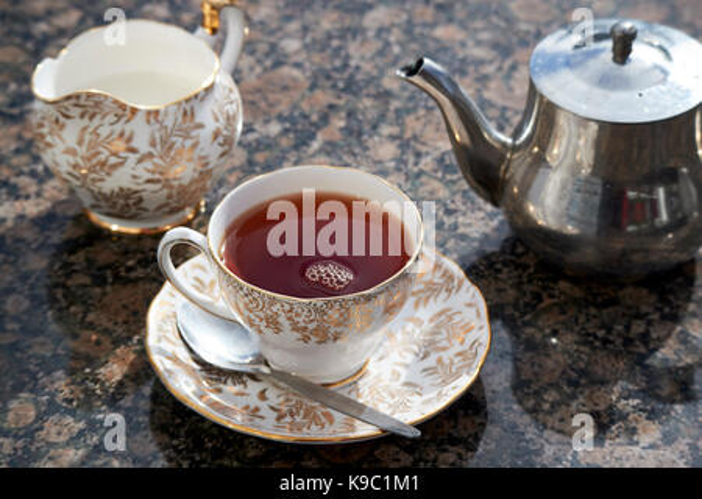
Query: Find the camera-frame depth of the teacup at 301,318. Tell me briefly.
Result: About 55 cm.
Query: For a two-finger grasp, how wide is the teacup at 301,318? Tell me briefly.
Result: 9 cm
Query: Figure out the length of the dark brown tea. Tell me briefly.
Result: Maybe 8 cm.
